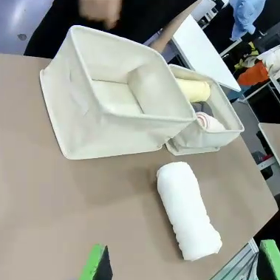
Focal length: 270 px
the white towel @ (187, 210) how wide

The estimated width of the white towel @ (187, 210) is 8.1 centimeters.

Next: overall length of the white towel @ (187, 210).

The true length of the white towel @ (187, 210), not its pixel size, is 20.2 centimeters.

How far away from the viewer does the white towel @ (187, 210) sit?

The distance from the camera to the white towel @ (187, 210) is 53.0 centimeters.

